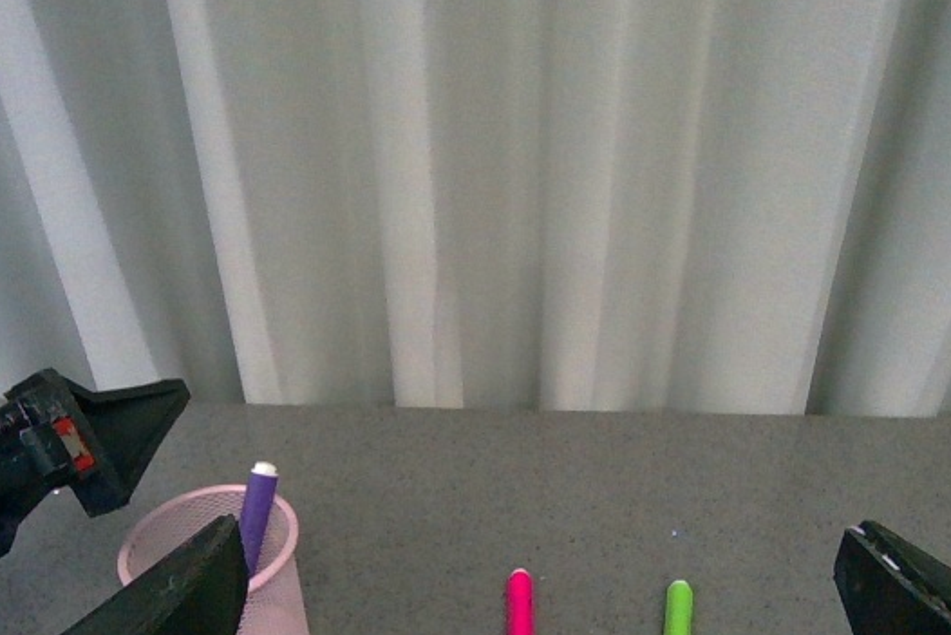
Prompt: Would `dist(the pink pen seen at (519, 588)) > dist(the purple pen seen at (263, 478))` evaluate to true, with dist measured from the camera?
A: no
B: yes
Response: B: yes

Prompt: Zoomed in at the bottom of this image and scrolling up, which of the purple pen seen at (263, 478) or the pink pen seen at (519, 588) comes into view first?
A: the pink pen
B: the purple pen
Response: A: the pink pen

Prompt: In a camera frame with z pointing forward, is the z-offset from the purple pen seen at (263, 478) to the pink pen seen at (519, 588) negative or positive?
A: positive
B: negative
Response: A: positive

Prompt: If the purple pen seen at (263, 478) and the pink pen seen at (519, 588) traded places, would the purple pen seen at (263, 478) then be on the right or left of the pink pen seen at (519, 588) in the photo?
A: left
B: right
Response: B: right

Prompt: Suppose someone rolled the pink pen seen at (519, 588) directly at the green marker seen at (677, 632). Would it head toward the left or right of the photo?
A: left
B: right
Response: B: right

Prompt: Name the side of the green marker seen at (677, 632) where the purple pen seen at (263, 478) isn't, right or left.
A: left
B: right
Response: B: right

